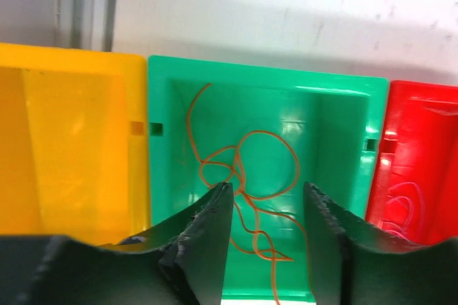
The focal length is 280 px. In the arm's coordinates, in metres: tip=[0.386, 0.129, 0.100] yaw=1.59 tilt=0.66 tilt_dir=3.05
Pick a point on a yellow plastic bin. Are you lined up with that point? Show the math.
Yellow plastic bin: pixel (67, 60)
Where the gripper would land, going straight down: (261, 157)
Error right in the picture ≈ -0.094 m
Error up in the picture ≈ 0.065 m
Picture right, in the arm's axes = (cos(yaw), sin(yaw)) = (cos(1.59), sin(1.59)) = (-0.019, 1.000)
Picture up, in the arm's axes = (-sin(yaw), cos(yaw)) = (-1.000, -0.019)
Move = error right · picture right + error up · picture up = -0.094 · (-0.019, 1.000) + 0.065 · (-1.000, -0.019) = (-0.063, -0.095) m
Target = tip + move = (0.386, 0.129) + (-0.063, -0.095) = (0.323, 0.034) m
Distance to move = √((-0.063)² + (-0.095)²) = 0.114 m
Lined up (within 0.02 m)? 0.114 ≥ 0.02, so no
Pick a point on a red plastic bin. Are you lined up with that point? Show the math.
Red plastic bin: pixel (455, 105)
Where the gripper would land, going straight down: (261, 157)
Error right in the picture ≈ 0.100 m
Error up in the picture ≈ 0.044 m
Picture right, in the arm's axes = (cos(yaw), sin(yaw)) = (cos(1.59), sin(1.59)) = (-0.019, 1.000)
Picture up, in the arm's axes = (-sin(yaw), cos(yaw)) = (-1.000, -0.019)
Move = error right · picture right + error up · picture up = 0.100 · (-0.019, 1.000) + 0.044 · (-1.000, -0.019) = (-0.046, 0.099) m
Target = tip + move = (0.386, 0.129) + (-0.046, 0.099) = (0.340, 0.228) m
Distance to move = √((-0.046)² + 0.099²) = 0.109 m
Lined up (within 0.02 m)? 0.109 ≥ 0.02, so no
